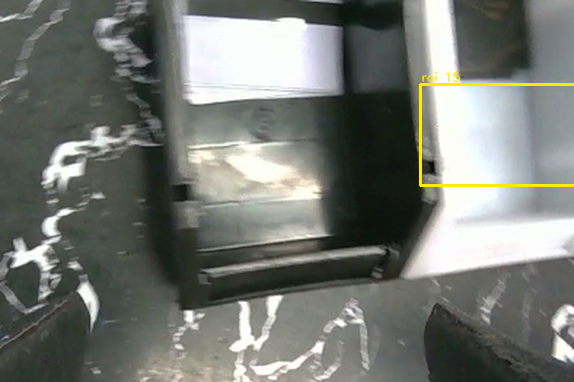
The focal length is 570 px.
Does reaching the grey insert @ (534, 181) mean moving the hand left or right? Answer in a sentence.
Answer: The side of the gripper that the grey insert @ (534, 181) is on is the right.
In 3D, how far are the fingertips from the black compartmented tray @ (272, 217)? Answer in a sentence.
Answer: The black compartmented tray @ (272, 217) lies roughly 172 millimeters from the fingertips.
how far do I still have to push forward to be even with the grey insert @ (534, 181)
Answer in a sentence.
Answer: The fingertips would draw even with the grey insert @ (534, 181) after a forward move of 177 millimeters.
